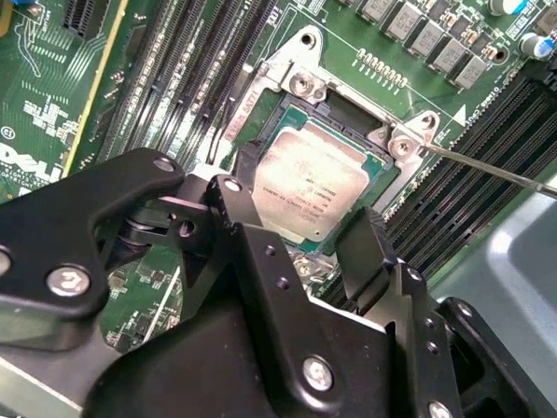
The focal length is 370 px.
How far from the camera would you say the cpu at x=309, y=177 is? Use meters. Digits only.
0.146

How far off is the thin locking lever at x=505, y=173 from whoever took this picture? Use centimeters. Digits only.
10.8

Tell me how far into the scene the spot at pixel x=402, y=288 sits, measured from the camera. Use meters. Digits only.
0.109

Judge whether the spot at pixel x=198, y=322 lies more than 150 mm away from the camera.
No.

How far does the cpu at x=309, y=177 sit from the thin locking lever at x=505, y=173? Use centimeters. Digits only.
6.6

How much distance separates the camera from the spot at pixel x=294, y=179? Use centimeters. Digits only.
14.6

